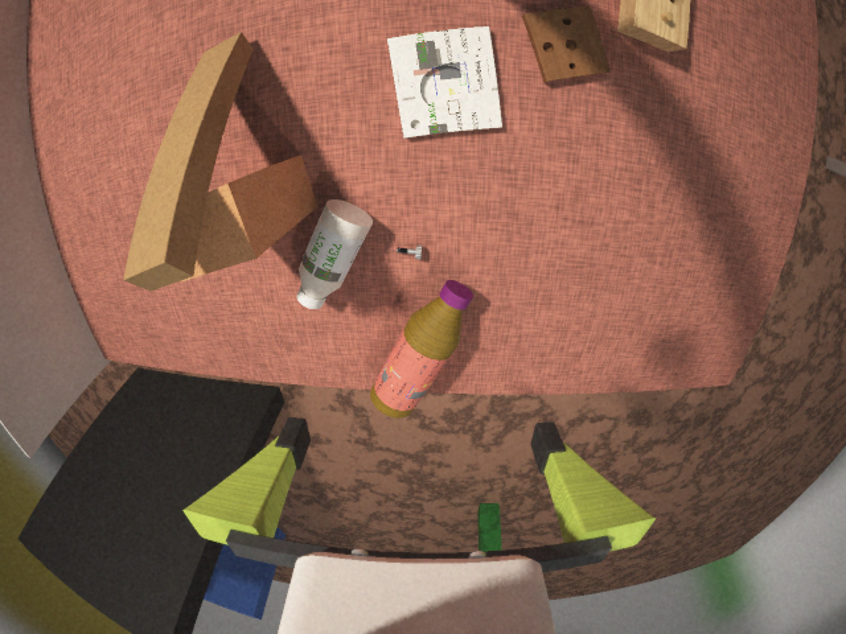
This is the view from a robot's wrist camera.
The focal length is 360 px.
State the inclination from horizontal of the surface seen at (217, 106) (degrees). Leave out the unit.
90

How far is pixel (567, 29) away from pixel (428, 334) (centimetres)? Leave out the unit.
31.0

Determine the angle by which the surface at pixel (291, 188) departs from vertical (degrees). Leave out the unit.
0

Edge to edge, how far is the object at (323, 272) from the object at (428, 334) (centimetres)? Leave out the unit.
7.6

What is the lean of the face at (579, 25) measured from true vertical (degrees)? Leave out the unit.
90

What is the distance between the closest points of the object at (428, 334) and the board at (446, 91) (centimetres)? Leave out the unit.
13.7

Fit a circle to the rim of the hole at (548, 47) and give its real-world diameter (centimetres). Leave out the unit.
1.0

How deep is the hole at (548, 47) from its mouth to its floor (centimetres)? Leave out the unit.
0.7

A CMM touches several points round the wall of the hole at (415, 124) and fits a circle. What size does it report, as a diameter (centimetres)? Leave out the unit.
0.9

